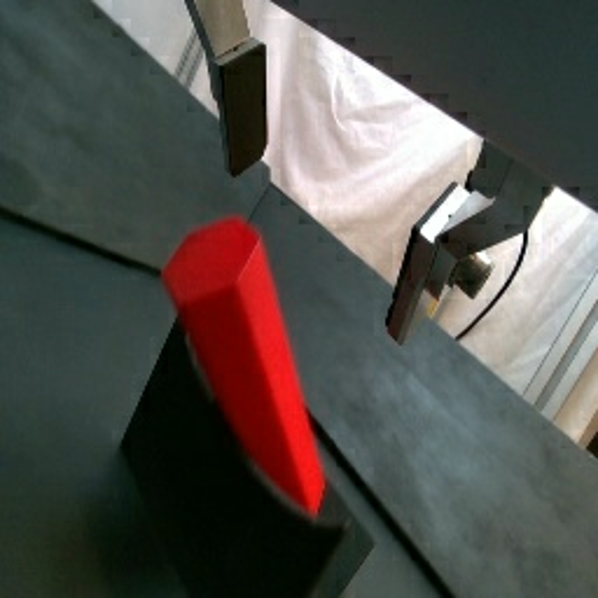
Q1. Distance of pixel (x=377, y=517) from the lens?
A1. 344 mm

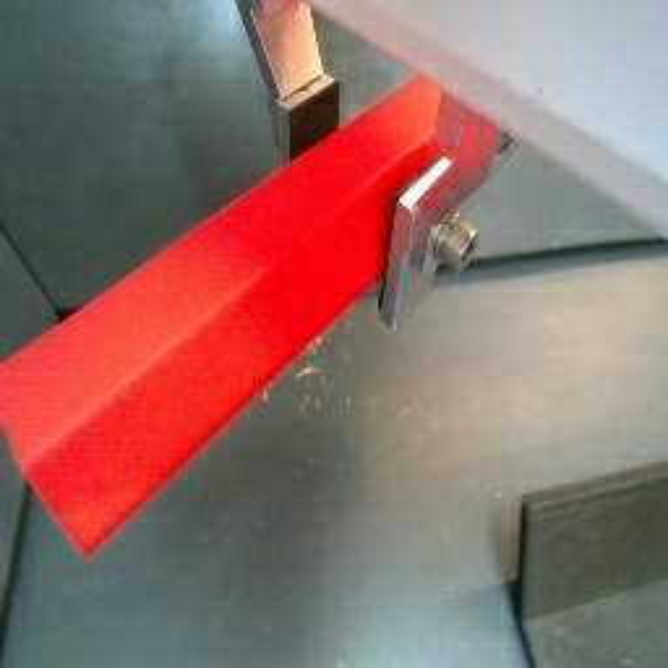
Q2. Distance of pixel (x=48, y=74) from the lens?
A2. 203 mm

